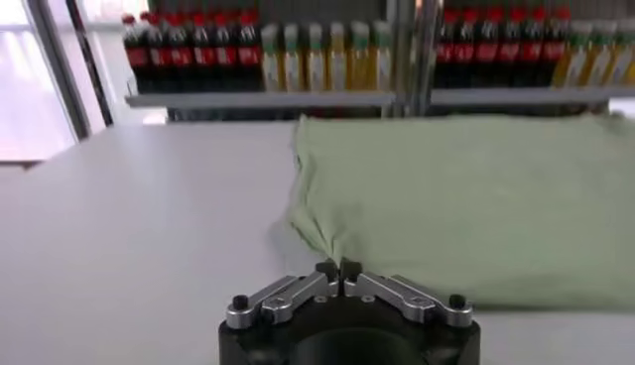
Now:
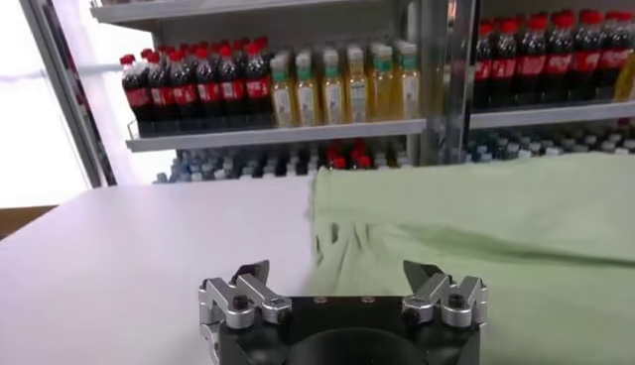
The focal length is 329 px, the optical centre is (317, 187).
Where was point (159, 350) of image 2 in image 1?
[196, 206]
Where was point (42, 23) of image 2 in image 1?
out of view
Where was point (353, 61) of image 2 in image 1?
[335, 36]
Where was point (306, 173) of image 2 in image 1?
hidden
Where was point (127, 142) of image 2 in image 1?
[126, 98]
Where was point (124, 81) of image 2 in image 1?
[125, 40]
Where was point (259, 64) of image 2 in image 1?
[251, 33]
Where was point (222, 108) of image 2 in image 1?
[216, 71]
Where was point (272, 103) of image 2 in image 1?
[261, 70]
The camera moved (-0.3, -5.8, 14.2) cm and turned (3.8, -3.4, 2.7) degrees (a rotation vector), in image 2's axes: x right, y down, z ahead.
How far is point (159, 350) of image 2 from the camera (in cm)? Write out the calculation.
Same point in image 1: (196, 206)
Lens distortion: small
Corrected for the turn = (196, 206) rotated by (-3.8, 3.4, -2.7) degrees = (219, 233)
Parallax in y = 233 - 350 = -117 px
Pixels from centre = 233 - 187 = 46 px
Depth = (focal length · move down - pixels from centre · move ahead) / parallax = (329 · (-5.8) - 46 · 14.2) / (-117) = (-1908.2 - 653.2) / (-117) = -2561.4 / (-117) = 21.9 cm
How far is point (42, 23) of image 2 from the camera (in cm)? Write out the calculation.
Same point in image 1: out of view, so can't triangulate
Estimated depth ≈ 145.9 cm
